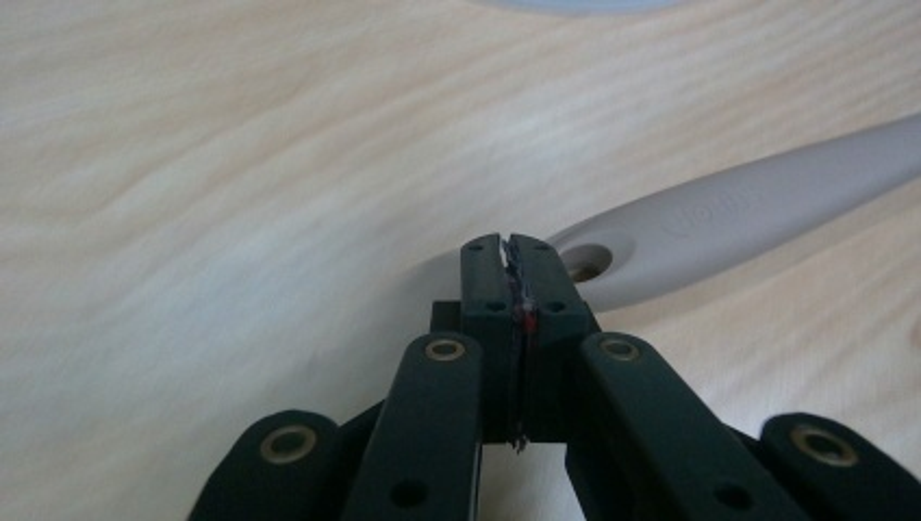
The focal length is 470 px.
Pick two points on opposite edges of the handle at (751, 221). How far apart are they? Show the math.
True span ≈ 2.5 cm
Endpoints: (731, 169), (762, 250)
Apparent span = sqrt((762 - 731)^2 + (250 - 169)^2) = 87 px
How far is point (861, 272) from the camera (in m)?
0.12
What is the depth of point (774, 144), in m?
0.14
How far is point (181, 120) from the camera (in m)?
0.12
